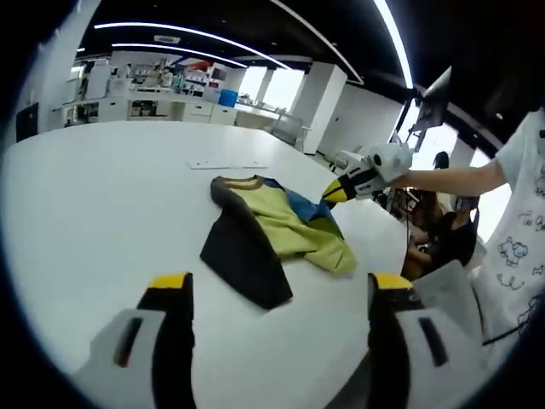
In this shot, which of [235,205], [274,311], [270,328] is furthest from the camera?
[235,205]

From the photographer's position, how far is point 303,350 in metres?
0.17

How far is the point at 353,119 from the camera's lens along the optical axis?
461.9 cm

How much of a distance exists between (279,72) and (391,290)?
7.02m

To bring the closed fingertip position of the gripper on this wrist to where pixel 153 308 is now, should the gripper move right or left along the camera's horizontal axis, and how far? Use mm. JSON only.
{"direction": "left", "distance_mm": 56}

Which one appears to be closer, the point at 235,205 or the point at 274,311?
the point at 274,311

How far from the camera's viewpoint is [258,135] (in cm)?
112.6

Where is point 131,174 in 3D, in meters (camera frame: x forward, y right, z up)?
(0.335, -0.370, 0.064)

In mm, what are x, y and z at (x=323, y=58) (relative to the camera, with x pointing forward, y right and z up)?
(3555, 1159, 3727)

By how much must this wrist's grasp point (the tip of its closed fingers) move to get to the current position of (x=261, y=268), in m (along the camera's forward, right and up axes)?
(0.134, -0.025, -0.054)

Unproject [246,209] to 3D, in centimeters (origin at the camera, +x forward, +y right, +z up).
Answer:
(33.9, -6.2, -1.8)

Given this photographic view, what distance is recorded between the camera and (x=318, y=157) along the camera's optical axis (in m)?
4.96

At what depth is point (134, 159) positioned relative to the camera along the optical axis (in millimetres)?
390

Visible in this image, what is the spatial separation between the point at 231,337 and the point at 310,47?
4.94m

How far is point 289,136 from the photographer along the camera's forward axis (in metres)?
2.97

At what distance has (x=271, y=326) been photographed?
0.20 m

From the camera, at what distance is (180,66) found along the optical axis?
13.463ft

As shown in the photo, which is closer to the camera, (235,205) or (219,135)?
(235,205)

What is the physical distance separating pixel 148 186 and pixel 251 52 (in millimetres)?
6750

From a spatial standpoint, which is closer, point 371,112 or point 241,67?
point 371,112

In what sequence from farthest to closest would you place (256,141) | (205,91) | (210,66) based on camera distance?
(210,66) > (205,91) > (256,141)

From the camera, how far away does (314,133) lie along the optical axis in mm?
4550

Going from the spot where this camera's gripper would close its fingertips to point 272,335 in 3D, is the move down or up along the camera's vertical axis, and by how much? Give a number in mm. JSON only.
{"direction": "down", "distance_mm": 125}

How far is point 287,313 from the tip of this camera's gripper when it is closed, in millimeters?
150

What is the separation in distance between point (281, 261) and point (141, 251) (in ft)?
0.78

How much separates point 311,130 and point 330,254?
450.6 cm

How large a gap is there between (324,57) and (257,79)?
3215mm
